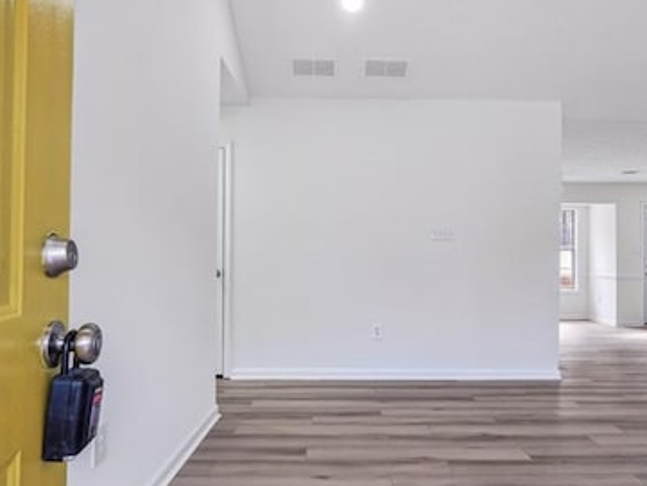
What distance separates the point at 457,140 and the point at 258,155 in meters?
1.67

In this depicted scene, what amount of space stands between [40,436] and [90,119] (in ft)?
3.88

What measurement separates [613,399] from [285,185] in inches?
120

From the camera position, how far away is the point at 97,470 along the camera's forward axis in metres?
1.69

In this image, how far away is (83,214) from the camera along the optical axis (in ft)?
5.21

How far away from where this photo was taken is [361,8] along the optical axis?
366 centimetres

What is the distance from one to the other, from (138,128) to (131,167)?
170mm

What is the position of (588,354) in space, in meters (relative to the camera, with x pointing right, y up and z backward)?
(2.99, -1.26, -5.71)

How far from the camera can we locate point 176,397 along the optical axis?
8.22ft

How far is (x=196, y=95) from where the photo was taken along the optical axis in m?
2.81

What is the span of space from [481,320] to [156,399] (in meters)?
2.92

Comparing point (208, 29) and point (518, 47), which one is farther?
point (518, 47)

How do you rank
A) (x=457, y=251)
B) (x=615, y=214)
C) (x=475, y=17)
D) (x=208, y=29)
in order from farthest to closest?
(x=615, y=214) > (x=457, y=251) > (x=475, y=17) > (x=208, y=29)

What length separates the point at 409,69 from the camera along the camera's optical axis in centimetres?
410

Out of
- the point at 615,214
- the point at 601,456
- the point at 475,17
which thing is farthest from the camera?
the point at 615,214

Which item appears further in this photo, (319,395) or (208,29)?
(319,395)

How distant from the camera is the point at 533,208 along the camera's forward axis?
432 centimetres

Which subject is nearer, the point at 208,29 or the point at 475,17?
the point at 208,29

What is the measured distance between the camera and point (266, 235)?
4423 millimetres

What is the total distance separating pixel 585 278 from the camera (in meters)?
9.62

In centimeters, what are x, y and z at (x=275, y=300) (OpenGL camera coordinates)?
(-39, -49, -442)

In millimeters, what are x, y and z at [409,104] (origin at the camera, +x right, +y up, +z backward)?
(735, 1155, -4432)

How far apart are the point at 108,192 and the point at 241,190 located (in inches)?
105
